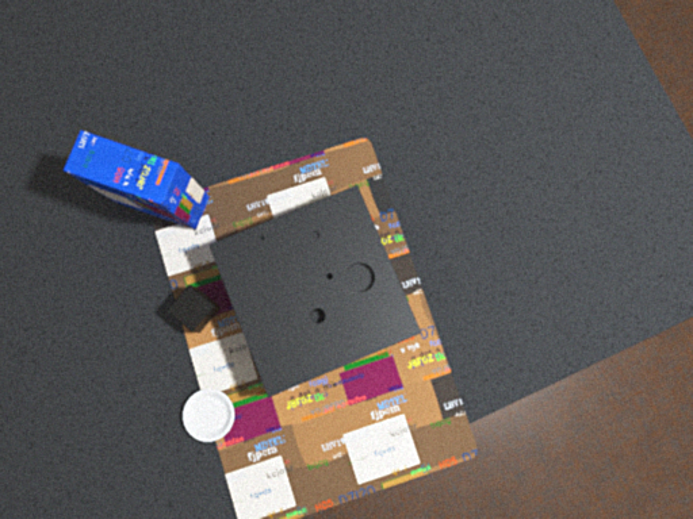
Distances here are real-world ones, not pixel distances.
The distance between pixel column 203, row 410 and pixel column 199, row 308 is 5.2 inches.
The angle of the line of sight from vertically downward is 8°.
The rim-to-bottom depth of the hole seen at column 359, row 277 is 0.3 inches.
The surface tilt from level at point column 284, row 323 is 0°.
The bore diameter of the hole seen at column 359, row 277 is 1.4 inches.
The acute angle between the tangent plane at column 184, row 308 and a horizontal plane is 0°.
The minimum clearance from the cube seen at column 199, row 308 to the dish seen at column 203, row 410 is 2.8 inches.
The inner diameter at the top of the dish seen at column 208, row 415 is 2.2 inches.
